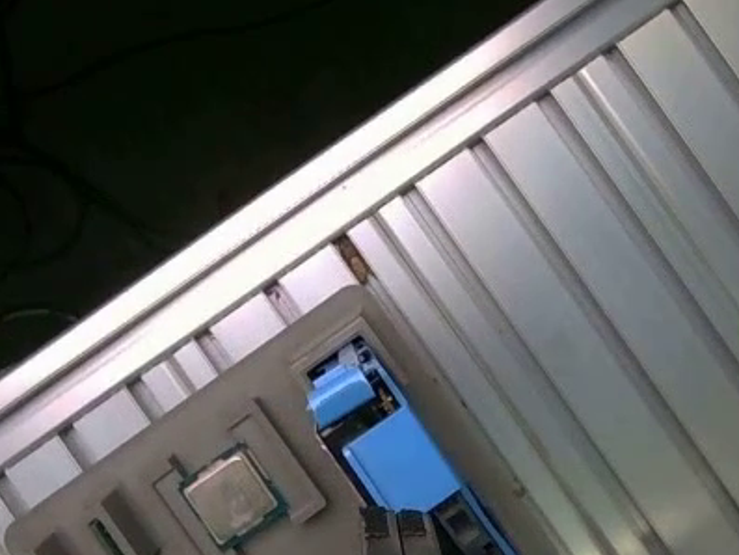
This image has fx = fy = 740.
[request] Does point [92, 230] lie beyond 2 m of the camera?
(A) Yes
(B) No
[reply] (B)
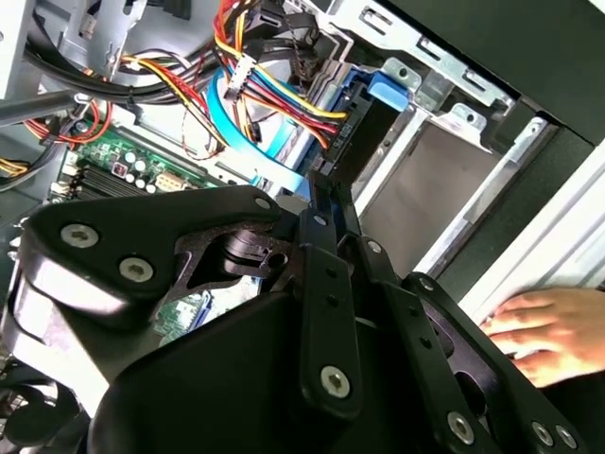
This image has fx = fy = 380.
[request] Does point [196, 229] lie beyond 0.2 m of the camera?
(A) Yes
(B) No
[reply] (B)
